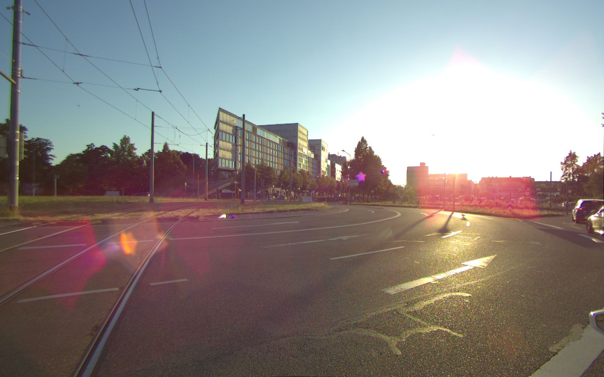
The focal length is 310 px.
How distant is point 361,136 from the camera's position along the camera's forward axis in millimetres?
74486

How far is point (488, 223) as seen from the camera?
55.4 feet

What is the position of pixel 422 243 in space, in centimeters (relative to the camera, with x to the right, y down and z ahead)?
(357, 154, 939)

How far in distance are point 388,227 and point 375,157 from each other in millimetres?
60405

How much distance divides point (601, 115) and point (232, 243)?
23.2 m

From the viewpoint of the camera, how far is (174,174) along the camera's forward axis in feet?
234

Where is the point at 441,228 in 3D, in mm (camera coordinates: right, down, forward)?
(5952, 1574, 13394)

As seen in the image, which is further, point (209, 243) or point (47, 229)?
point (47, 229)

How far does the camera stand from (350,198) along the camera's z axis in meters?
69.1

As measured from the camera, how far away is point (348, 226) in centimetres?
1298

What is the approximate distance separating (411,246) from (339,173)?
224ft

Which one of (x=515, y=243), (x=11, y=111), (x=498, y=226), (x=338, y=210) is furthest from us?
(x=338, y=210)

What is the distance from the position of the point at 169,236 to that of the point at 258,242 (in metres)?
2.75

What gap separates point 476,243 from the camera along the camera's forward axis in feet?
31.6

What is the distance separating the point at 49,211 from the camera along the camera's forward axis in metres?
14.8

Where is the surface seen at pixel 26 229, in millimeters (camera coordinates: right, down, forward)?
(-8753, 1178, 9759)

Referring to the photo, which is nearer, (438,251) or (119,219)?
(438,251)

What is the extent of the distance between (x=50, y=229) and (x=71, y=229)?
0.63 metres

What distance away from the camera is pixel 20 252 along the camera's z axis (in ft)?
21.8

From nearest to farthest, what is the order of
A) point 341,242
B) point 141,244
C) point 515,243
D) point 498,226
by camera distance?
point 141,244 → point 341,242 → point 515,243 → point 498,226

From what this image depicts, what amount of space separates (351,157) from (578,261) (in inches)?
2551

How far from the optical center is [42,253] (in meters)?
6.62

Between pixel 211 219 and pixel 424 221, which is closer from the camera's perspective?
pixel 211 219
